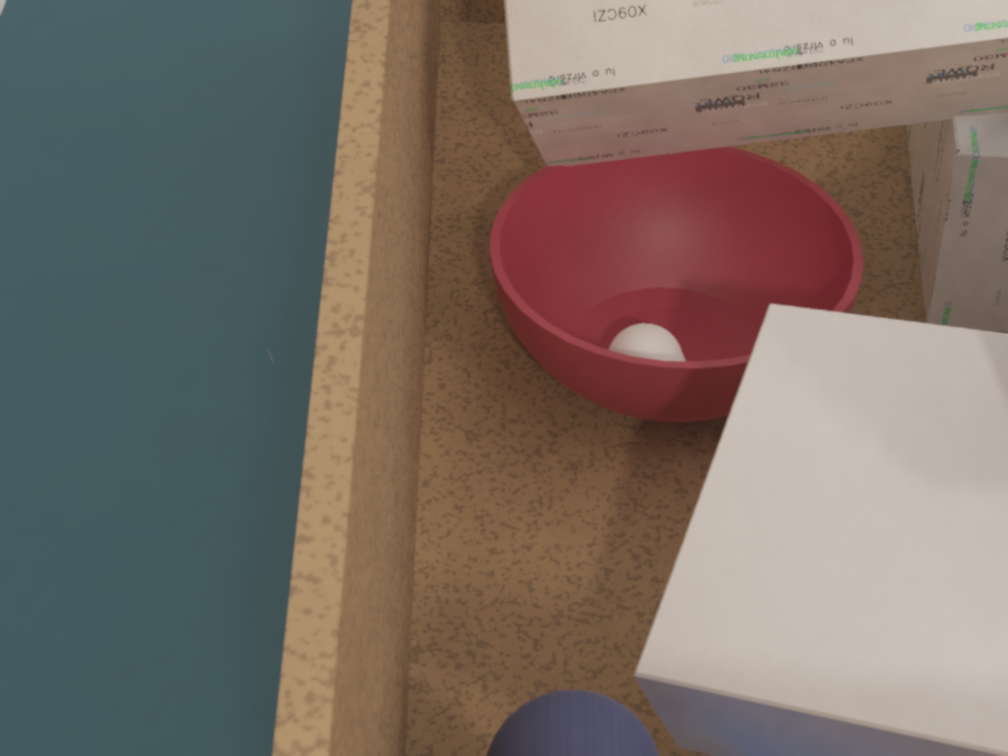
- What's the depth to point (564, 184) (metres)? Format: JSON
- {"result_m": 0.723}
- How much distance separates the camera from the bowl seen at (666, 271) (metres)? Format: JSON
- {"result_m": 0.739}
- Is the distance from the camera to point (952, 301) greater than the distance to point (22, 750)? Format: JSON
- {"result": true}
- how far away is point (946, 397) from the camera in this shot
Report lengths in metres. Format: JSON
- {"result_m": 0.541}
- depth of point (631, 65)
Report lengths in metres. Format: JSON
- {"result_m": 0.650}
